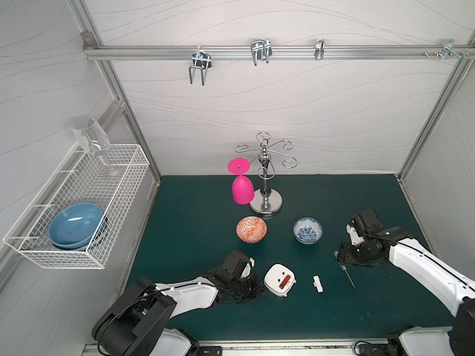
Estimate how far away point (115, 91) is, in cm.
90.2
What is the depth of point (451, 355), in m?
0.492
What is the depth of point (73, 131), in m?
0.652
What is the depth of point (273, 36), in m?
0.805
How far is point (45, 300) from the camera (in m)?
0.647
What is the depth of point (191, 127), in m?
1.051
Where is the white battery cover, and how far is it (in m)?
(317, 284), 0.903 m
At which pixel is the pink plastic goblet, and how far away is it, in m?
(243, 187), 0.924 m
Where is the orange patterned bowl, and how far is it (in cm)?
(252, 229), 102.3 cm
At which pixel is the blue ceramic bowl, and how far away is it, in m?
(72, 225), 0.626 m
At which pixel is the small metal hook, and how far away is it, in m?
(319, 51), 0.795 m
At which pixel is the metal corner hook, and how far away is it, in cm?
(448, 48), 77.7 cm
